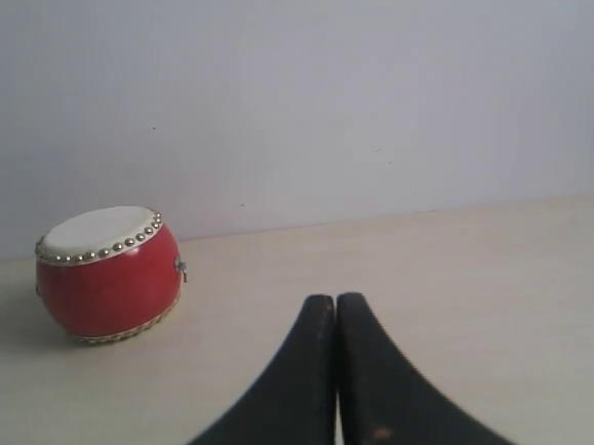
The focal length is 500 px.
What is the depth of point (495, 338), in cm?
45.2
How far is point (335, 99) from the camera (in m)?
0.645
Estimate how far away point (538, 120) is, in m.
0.662
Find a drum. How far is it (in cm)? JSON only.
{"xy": [110, 268], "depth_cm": 47.8}
